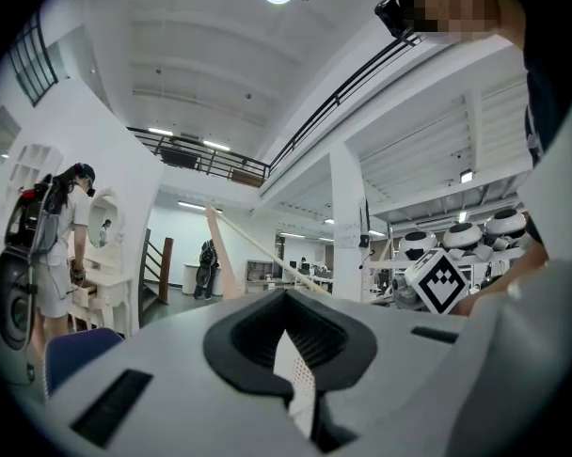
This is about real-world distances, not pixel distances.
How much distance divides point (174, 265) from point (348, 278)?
4.29 metres

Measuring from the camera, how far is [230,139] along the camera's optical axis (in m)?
5.34

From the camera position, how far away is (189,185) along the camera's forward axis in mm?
2673

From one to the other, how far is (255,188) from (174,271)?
3227 millimetres

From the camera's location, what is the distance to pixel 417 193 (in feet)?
7.98

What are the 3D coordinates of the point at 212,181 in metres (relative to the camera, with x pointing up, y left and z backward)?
(1.053, 1.685, -2.921)

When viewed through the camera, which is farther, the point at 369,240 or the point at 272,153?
the point at 272,153

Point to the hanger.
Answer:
[245, 236]

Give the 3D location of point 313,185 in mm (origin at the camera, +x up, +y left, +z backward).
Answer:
(852, -553, -2718)

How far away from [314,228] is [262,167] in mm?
2972

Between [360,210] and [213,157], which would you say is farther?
[213,157]

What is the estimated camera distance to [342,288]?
108.0cm

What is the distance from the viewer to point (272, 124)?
4148 millimetres

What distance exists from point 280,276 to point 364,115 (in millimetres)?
6566

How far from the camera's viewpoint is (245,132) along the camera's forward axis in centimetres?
496.7

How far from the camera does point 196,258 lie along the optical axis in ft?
11.90

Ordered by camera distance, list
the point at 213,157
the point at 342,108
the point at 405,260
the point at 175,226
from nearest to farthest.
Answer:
the point at 405,260 → the point at 342,108 → the point at 213,157 → the point at 175,226

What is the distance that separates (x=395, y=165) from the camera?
182.7 centimetres
